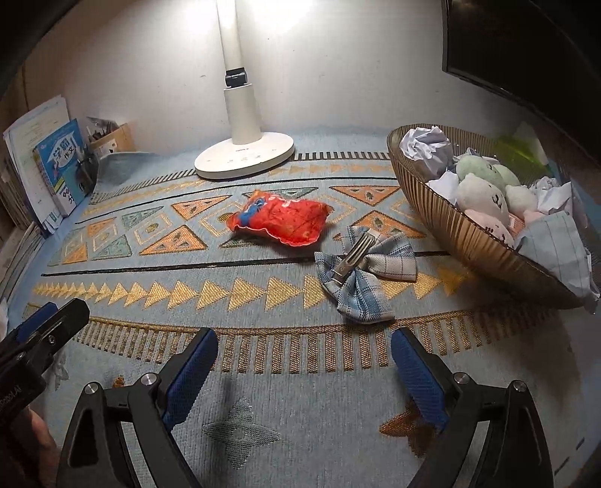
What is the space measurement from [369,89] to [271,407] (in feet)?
1.49

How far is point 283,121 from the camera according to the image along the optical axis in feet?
1.17

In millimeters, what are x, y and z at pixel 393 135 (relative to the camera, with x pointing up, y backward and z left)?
(124, -182, -85)

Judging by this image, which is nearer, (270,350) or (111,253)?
(270,350)

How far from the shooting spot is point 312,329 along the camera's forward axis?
138mm

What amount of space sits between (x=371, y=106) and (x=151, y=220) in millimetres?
397

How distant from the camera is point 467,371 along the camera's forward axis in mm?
107

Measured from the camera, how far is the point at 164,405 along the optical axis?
0.188 feet

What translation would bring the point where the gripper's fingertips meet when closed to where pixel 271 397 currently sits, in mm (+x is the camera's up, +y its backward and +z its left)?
(-36, 17, 18)

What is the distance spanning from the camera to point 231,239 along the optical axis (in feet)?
0.65

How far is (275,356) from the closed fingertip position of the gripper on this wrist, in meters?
0.02

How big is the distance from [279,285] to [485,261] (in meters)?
0.14

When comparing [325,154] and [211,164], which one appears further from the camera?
[325,154]

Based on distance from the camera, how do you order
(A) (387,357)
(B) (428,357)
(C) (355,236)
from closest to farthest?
(B) (428,357), (A) (387,357), (C) (355,236)

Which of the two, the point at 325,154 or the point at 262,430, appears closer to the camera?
the point at 262,430

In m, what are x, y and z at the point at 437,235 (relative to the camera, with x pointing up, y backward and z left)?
(0.021, -0.143, -0.094)

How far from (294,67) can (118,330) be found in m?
0.43

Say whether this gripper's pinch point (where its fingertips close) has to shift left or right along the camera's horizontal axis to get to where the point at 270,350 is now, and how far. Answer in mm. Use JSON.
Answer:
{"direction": "left", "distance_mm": 21}

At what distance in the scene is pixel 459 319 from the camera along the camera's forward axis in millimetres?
131

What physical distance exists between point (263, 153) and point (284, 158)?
0.03 meters

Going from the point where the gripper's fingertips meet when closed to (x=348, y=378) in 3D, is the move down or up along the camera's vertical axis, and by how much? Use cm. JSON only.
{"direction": "down", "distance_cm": 2.6}

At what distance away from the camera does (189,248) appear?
19.5cm

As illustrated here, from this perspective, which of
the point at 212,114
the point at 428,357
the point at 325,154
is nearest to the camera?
the point at 428,357

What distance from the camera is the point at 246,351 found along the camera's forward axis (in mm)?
131

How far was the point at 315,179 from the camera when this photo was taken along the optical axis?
0.26 meters

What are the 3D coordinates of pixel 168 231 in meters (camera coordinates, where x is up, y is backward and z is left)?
(0.037, -0.217, 0.145)

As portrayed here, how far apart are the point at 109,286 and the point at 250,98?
0.31 metres
